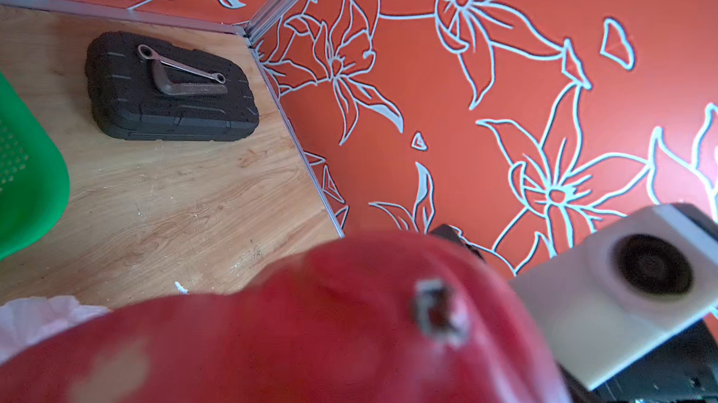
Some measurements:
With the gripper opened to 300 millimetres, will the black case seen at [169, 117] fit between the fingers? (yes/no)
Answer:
yes
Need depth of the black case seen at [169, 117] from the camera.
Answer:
about 0.438 metres
